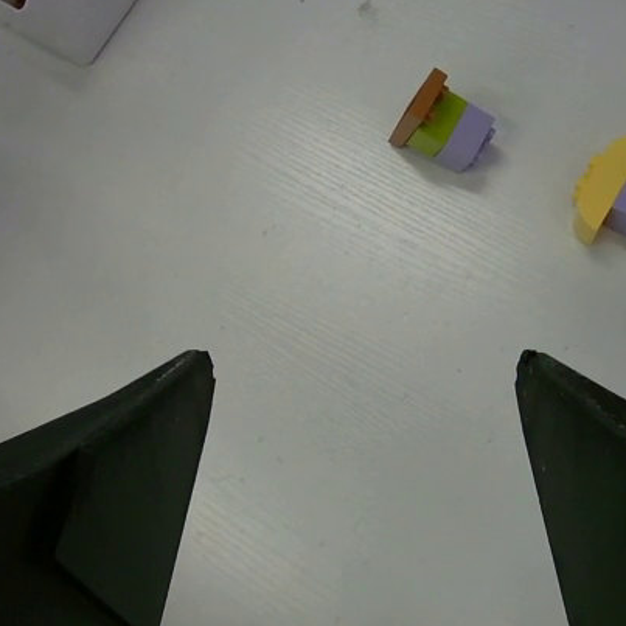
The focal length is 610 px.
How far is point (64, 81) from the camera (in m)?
0.476
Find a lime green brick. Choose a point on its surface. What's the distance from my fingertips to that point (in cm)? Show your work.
Where the fingertips would meet: at (361, 364), depth ~ 14.9 cm
Lime green brick: at (431, 137), depth ~ 35.9 cm
Forward = object depth - fingertip depth = 35.9 - 14.9 = 21.0 cm
Right of the fingertips ~ 4.1 cm
Down from the fingertips ~ -10.4 cm
Straight-line distance = sqrt(forward**2 + right**2 + down**2) = sqrt(21.0**2 + 4.1**2 + (-10.4)**2) = 23.8 cm
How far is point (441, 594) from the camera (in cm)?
33.5
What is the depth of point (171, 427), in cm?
12.2
